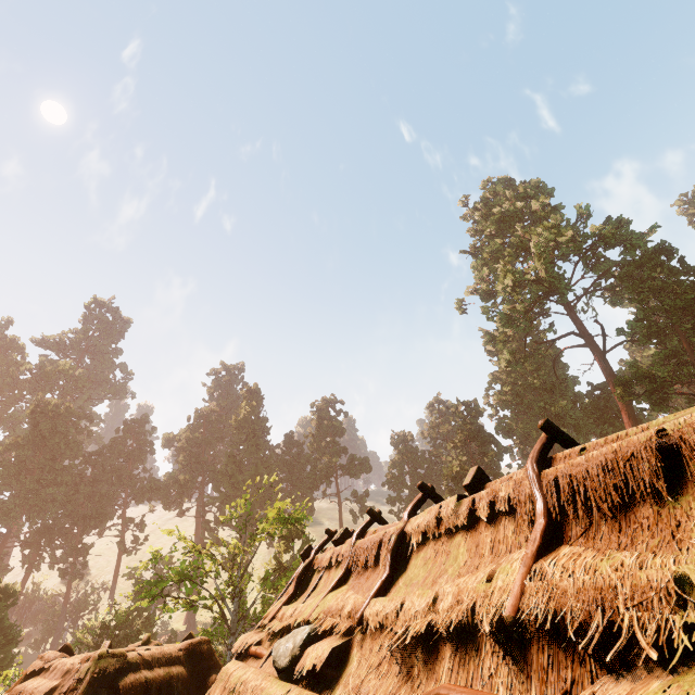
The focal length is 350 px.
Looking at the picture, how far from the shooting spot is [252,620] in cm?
2242

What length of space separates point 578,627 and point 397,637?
6.52ft

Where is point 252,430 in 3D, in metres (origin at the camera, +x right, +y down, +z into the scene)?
(-14.63, 12.79, 53.50)

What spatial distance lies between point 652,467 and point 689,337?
118ft

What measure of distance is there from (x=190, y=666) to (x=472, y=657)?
415 inches

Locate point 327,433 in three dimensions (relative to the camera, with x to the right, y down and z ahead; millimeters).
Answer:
(-3209, 13788, 55500)

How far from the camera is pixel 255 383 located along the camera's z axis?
195ft

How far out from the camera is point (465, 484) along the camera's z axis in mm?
4215

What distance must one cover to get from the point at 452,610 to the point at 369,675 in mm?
1260

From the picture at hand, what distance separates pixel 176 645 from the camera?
10.3 m

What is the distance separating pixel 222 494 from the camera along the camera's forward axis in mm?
49156

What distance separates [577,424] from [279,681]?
4720 cm

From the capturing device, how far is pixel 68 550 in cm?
4031

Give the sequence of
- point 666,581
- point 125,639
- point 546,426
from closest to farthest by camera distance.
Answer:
point 666,581
point 546,426
point 125,639

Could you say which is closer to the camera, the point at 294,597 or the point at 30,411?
the point at 294,597

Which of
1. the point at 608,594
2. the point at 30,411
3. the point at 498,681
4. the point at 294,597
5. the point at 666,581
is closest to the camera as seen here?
the point at 666,581

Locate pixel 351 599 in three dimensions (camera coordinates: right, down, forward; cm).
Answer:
(5, 342, 471)

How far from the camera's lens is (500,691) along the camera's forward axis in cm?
214

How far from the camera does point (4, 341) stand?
216 feet

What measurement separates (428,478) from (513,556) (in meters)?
52.4

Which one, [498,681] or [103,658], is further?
[103,658]

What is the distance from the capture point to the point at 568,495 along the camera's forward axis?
2838 millimetres

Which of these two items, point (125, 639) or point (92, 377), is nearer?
point (125, 639)
